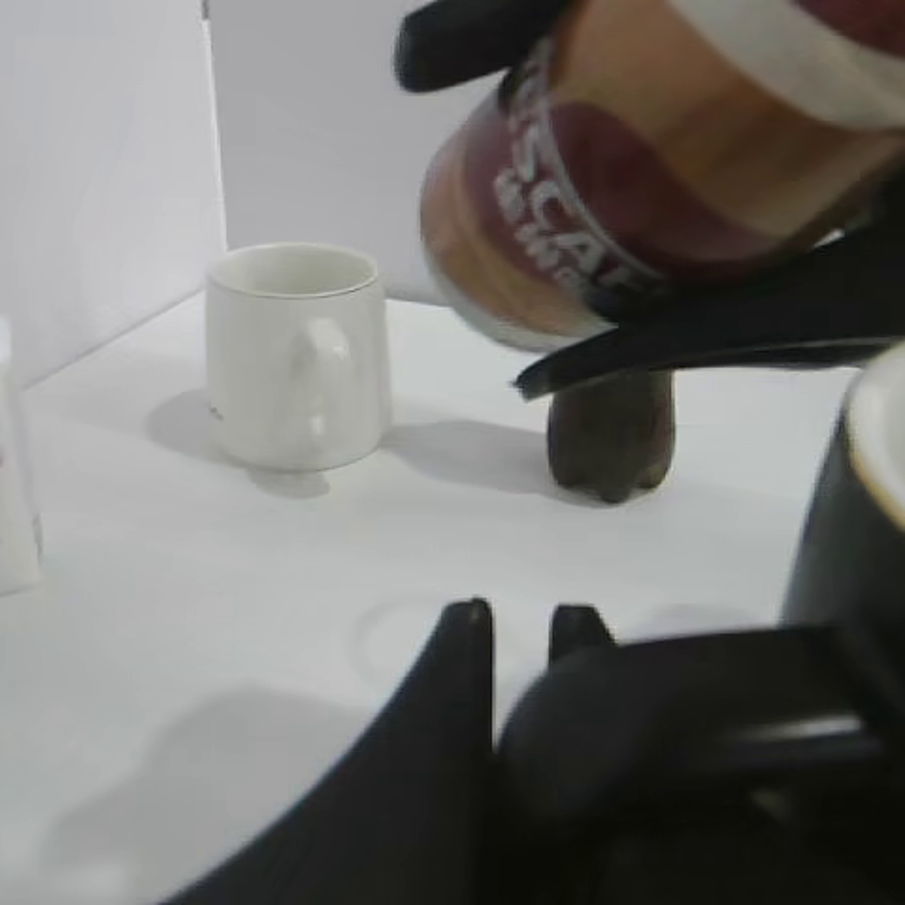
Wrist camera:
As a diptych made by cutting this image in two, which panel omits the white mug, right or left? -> right
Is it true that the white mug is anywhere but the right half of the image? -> yes
